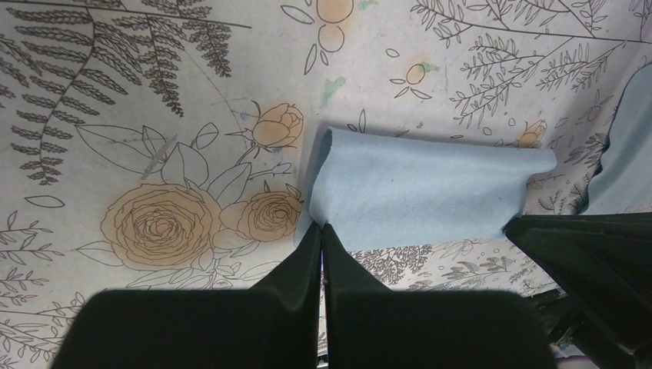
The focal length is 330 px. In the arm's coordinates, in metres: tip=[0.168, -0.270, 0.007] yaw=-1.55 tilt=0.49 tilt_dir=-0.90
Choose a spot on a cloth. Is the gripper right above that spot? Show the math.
Cloth: pixel (424, 184)
Going straight down, the gripper lands at: (320, 224)
Gap right in the picture ≈ 0.052 m
Gap up in the picture ≈ 0.013 m
Picture right, in the arm's axes = (cos(yaw), sin(yaw)) = (cos(-1.55), sin(-1.55)) = (0.021, -1.000)
Picture up, in the arm's axes = (-sin(yaw), cos(yaw)) = (1.000, 0.021)
Move = gap right · picture right + gap up · picture up = 0.052 · (0.021, -1.000) + 0.013 · (1.000, 0.021) = (0.014, -0.052) m
New position = tip + move = (0.168, -0.270) + (0.014, -0.052) = (0.182, -0.322) m
Distance to move = √(0.014² + (-0.052)²) = 0.054 m
Lined up (within 0.02 m)? 0.054 ≥ 0.02, so no
